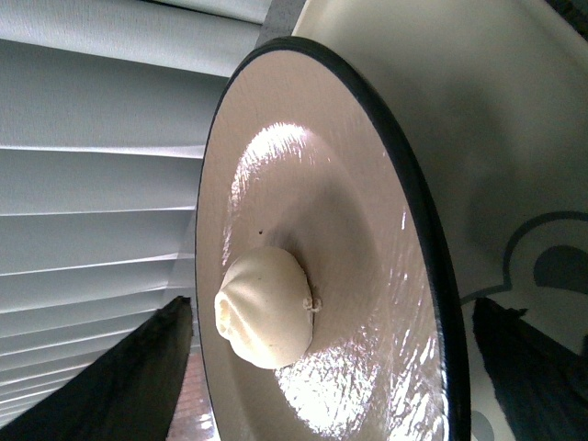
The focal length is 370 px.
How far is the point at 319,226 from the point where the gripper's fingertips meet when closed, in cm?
5.7

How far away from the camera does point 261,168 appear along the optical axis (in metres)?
0.19

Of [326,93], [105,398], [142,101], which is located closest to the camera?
[105,398]

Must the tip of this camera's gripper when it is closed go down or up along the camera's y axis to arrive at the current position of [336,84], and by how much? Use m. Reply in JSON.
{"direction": "up", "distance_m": 0.061}

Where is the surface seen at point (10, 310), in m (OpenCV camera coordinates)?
(-0.474, 0.144, 0.605)

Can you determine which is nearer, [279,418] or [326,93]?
[326,93]

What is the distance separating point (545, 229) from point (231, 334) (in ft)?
0.41

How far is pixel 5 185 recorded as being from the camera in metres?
0.37

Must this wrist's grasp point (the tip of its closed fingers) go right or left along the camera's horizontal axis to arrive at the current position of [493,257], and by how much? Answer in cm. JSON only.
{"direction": "right", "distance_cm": 5.3}

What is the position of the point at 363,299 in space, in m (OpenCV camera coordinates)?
(0.024, 0.026, 0.128)

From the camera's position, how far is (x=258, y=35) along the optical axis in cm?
27.3

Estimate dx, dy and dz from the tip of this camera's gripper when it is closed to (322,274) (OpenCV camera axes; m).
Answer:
(0.004, -0.002, 0.053)

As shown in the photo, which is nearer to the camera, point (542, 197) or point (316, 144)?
point (542, 197)

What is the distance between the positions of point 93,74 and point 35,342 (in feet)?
2.47

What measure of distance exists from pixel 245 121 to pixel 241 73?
26mm

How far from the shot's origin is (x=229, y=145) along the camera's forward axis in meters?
0.20

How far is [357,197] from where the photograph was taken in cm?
12.1

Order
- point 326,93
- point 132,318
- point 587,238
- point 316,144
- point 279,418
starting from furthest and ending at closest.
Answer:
1. point 132,318
2. point 279,418
3. point 316,144
4. point 326,93
5. point 587,238

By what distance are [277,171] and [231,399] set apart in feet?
0.47

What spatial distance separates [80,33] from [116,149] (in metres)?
0.12

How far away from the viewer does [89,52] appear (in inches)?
10.42

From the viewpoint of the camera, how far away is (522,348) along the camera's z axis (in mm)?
79

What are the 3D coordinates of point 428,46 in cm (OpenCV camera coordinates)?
(4.8, -6.3, 12.9)

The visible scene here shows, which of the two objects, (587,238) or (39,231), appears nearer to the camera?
(587,238)

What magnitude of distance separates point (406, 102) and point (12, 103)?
310 mm

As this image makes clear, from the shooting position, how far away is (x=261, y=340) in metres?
0.16

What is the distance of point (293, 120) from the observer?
149mm
